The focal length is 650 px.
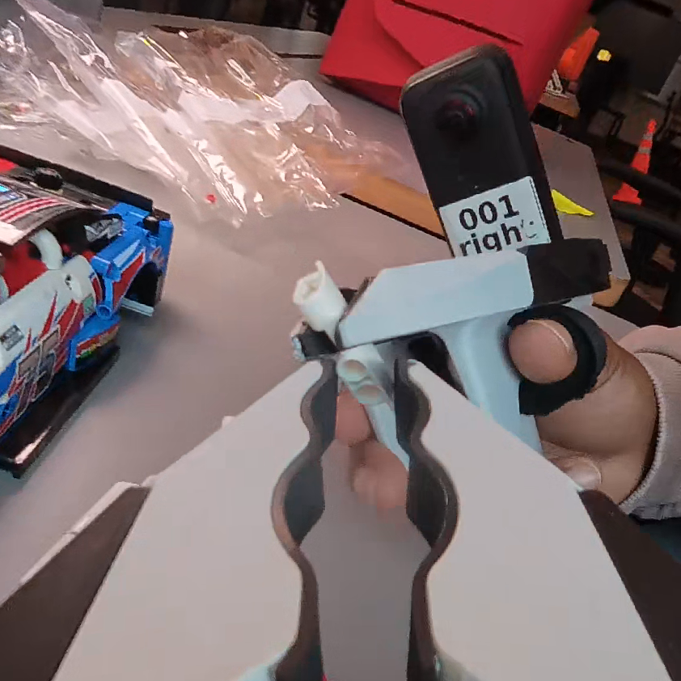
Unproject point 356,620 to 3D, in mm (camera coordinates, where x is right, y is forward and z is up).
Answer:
(6, 230, -106)

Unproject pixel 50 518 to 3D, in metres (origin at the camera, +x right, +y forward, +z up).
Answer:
(-0.103, 0.230, -0.066)

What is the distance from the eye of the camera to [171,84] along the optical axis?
0.612 m

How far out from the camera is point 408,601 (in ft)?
0.806

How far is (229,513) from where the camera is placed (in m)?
0.089

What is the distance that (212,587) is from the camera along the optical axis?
7.7 centimetres

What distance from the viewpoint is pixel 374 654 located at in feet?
0.716

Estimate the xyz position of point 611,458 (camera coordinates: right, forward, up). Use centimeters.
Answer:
(12.6, 29.2, -5.7)

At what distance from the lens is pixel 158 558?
3.20 inches

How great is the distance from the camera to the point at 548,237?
0.877 ft

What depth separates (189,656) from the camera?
0.068 meters

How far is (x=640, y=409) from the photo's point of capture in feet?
0.934
